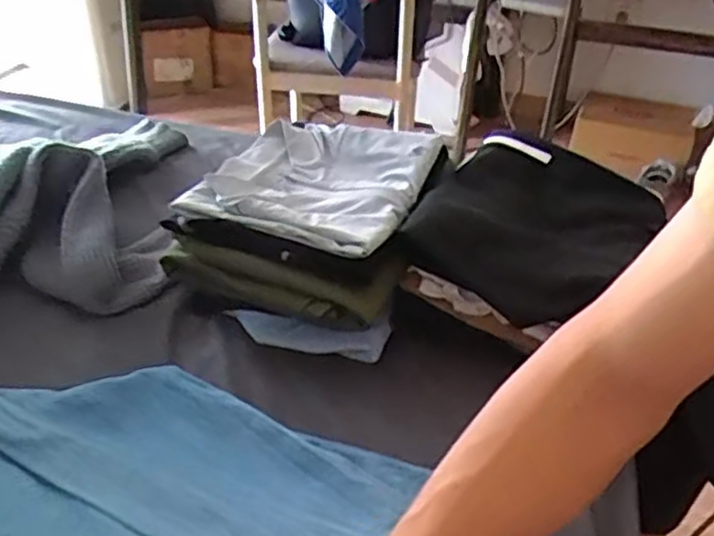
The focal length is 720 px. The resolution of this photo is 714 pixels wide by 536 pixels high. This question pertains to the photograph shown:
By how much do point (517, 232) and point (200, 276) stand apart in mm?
354

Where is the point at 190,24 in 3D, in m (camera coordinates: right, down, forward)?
(-0.610, -0.893, 2.622)

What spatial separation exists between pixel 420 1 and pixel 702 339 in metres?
1.237

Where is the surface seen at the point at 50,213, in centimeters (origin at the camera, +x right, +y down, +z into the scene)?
(-37.9, -6.7, 88.4)

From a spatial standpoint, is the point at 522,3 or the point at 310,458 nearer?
the point at 310,458

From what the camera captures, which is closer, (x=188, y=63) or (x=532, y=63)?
(x=532, y=63)

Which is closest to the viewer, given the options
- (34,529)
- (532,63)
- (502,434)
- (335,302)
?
(502,434)

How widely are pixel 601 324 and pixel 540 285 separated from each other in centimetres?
36.0

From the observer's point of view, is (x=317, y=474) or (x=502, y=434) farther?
(x=317, y=474)

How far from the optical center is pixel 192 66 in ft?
8.576

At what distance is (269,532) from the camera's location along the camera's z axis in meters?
0.608

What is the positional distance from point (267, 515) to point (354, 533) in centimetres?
7.7

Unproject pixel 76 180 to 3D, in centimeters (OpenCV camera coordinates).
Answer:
(-34.5, -10.8, 88.0)

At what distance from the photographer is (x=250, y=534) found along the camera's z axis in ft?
1.990

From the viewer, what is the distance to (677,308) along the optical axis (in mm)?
371

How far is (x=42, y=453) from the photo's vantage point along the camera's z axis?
2.183ft

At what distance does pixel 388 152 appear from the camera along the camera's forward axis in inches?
34.44

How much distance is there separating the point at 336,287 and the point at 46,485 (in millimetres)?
325

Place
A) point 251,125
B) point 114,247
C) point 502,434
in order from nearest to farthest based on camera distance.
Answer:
point 502,434, point 114,247, point 251,125

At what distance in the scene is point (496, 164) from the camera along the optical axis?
869 mm

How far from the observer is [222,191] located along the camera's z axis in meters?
0.806

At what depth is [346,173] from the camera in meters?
0.872

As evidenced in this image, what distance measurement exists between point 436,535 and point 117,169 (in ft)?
2.693
